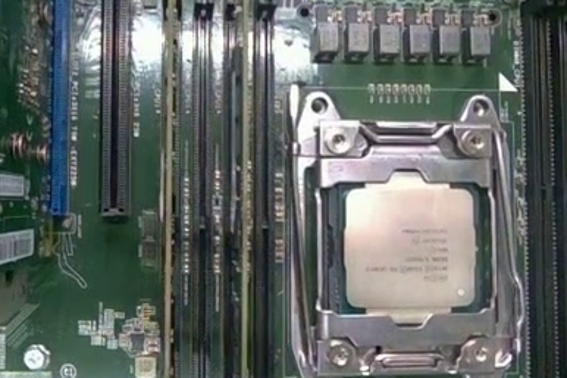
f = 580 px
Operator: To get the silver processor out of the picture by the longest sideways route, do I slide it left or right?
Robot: Left.
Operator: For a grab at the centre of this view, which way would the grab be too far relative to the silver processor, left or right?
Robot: Left.
